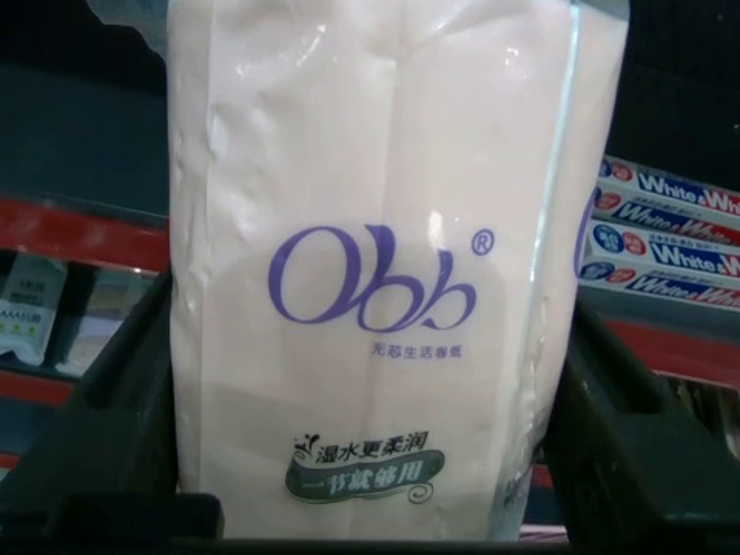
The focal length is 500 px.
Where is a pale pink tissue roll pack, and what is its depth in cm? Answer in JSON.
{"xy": [392, 122], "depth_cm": 6.9}
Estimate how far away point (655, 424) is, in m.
0.078
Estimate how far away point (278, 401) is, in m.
0.082
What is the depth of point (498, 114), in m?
0.071
